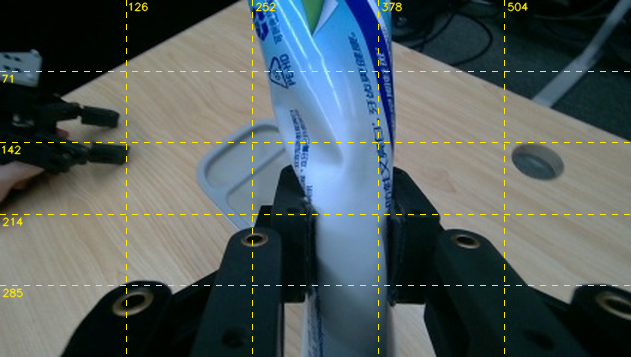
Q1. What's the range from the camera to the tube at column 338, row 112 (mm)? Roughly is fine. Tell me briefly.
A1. Maybe 78 millimetres.

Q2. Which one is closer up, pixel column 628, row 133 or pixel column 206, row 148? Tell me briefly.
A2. Pixel column 206, row 148 is in front.

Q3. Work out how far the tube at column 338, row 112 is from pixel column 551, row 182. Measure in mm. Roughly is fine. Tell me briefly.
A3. I'd say 337 millimetres.

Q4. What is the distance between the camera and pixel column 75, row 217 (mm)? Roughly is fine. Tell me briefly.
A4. That's 346 millimetres.

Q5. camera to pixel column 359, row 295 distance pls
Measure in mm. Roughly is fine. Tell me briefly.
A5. It's 82 millimetres away.

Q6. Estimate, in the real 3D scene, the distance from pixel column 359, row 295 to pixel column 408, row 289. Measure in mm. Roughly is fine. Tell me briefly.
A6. That's roughly 13 millimetres.

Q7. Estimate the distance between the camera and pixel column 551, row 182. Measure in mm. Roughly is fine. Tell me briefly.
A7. About 322 millimetres from the camera.

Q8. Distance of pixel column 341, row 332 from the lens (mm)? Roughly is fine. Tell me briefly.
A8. It's 85 millimetres away.

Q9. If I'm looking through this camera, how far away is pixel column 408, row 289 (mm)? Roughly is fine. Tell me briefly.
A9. Depth: 82 millimetres.

